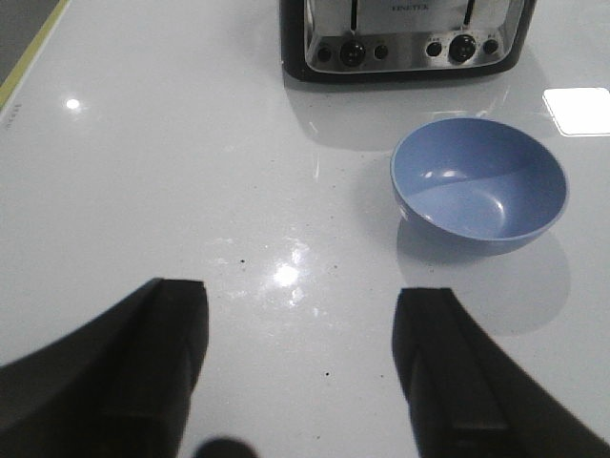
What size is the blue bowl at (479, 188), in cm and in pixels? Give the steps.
Physical span: about 13.2 cm
Edges: (392, 159), (562, 211)
Apparent span = sqrt((562 - 392)^2 + (211 - 159)^2) = 178 px
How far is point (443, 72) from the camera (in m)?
0.516
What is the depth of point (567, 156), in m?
0.461
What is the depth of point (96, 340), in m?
0.082
